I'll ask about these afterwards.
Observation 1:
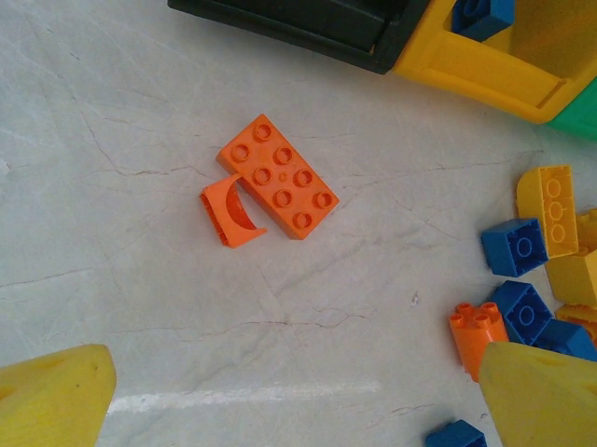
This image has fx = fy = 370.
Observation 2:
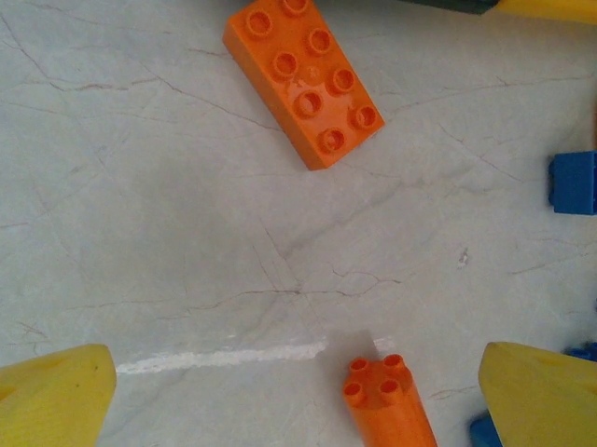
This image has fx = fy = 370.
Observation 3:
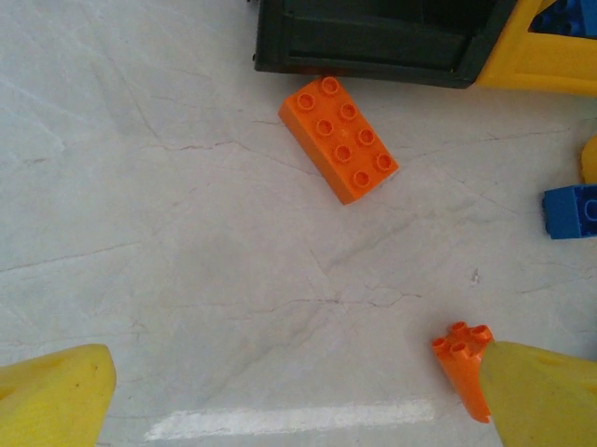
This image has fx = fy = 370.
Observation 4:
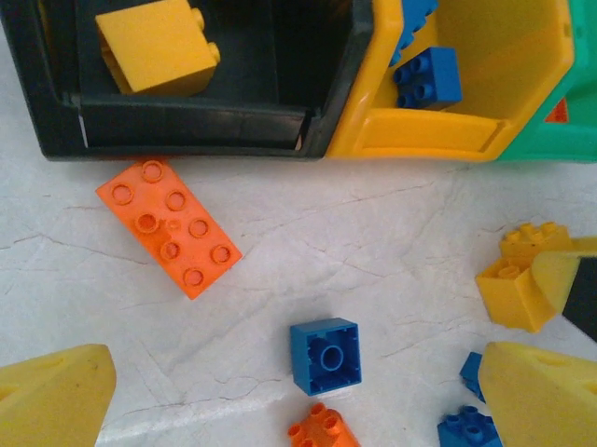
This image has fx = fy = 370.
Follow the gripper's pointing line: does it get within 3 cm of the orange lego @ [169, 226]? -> No
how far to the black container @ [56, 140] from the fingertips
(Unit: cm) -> 11.6 cm
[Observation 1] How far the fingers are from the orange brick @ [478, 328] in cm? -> 17.6 cm
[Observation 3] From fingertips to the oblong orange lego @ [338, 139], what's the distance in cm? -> 12.7 cm
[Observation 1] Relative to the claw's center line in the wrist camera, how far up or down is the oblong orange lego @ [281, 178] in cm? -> Up 1.0 cm
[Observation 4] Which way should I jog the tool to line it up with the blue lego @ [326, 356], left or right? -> Right
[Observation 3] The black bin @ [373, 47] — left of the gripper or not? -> No
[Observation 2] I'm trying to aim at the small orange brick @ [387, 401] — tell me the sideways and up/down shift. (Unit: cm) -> Right 3.7 cm; down 5.4 cm
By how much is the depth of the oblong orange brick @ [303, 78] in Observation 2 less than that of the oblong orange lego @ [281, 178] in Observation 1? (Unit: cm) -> 5.7 cm
